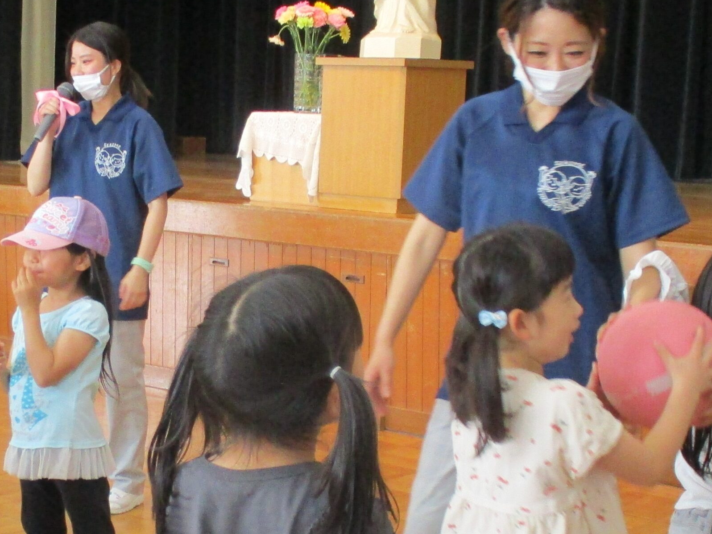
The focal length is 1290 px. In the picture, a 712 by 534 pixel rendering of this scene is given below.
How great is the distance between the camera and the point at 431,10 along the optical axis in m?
5.08

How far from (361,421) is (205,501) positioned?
174 mm

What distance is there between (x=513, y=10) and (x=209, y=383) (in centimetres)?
104

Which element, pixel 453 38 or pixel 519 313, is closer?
pixel 519 313

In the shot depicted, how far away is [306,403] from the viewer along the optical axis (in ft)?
4.07

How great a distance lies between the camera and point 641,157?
2057 mm

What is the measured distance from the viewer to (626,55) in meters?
8.66

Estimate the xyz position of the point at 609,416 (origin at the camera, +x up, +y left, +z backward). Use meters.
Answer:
(-0.18, -0.30, -1.53)

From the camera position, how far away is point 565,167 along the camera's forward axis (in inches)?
80.8

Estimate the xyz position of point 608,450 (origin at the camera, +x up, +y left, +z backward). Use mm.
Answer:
(-213, -293, -1503)

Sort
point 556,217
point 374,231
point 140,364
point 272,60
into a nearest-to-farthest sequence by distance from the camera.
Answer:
point 556,217
point 140,364
point 374,231
point 272,60

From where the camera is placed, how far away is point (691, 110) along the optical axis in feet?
27.6

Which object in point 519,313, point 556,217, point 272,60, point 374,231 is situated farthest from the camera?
point 272,60

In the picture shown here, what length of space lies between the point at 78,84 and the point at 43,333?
133 cm

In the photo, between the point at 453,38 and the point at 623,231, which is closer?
the point at 623,231

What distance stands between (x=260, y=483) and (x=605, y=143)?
104 centimetres

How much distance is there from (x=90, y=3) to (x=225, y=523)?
8815 mm

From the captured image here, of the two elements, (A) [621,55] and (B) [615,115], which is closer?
(B) [615,115]

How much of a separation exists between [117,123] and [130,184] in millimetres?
171

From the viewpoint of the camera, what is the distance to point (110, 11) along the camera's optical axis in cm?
978

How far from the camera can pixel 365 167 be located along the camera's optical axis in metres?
4.82

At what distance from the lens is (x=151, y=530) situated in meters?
3.39

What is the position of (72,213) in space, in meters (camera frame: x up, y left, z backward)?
(0.10, 0.52, -2.36)
